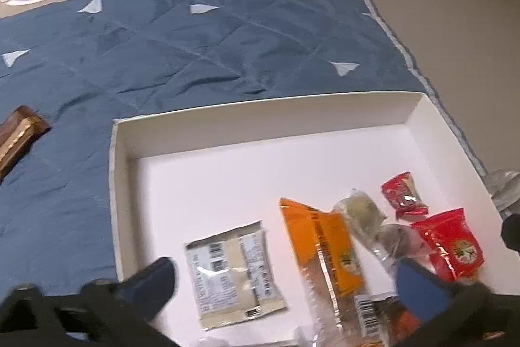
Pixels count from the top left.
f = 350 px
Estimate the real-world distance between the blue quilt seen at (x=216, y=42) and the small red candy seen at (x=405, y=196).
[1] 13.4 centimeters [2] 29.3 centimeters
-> [2]
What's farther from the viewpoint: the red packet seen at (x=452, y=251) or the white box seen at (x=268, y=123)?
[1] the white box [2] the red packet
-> [1]
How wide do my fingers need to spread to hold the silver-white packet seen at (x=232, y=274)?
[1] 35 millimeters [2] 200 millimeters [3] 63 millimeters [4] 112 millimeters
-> [3]
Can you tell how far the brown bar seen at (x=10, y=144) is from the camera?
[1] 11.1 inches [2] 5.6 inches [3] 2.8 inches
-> [1]
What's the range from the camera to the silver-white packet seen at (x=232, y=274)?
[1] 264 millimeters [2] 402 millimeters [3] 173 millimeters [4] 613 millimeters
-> [1]
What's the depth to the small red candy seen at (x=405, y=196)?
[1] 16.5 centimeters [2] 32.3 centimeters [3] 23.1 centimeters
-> [2]
